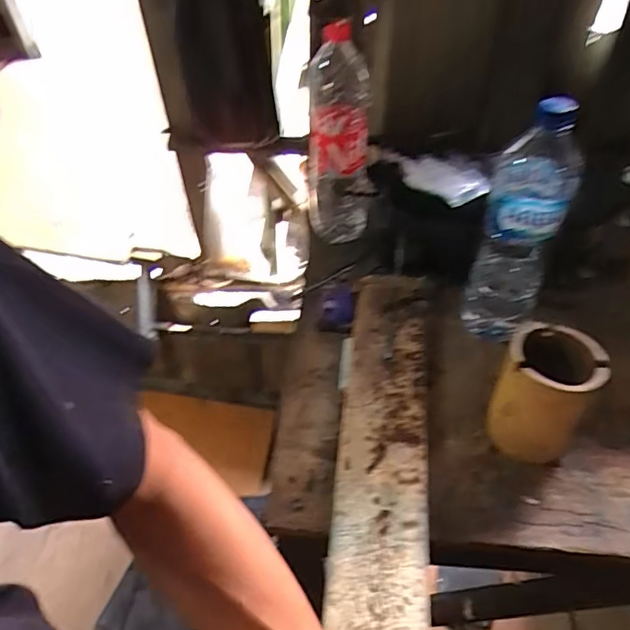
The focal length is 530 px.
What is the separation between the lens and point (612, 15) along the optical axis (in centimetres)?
91.2

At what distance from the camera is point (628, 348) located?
2.402 ft

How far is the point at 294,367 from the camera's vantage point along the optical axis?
728 millimetres

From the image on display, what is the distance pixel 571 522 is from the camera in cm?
56.3

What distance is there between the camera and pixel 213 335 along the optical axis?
57.59 inches

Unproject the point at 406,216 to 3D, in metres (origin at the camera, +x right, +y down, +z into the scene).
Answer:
(0.138, -0.148, 0.791)

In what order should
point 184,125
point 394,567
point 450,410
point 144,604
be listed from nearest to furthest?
point 394,567, point 450,410, point 184,125, point 144,604

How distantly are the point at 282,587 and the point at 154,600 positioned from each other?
1120 millimetres

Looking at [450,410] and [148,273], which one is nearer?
[450,410]

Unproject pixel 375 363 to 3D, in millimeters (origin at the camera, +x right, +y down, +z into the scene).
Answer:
(79, 63, 693)

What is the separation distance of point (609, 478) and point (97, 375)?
0.565m

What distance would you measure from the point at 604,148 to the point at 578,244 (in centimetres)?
33.1

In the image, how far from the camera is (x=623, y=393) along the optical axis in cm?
68.4

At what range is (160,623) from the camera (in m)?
1.270

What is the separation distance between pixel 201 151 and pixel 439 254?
56.7 cm

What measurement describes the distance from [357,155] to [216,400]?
3.611ft

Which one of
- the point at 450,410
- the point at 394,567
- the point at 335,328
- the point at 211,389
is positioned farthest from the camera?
the point at 211,389

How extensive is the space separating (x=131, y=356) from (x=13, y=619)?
0.330 meters

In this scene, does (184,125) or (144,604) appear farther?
(144,604)

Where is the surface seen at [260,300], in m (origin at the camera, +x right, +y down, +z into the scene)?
(-0.147, -0.038, 1.408)

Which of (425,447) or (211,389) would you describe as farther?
(211,389)

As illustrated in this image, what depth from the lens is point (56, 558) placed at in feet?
4.526

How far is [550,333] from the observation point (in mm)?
566
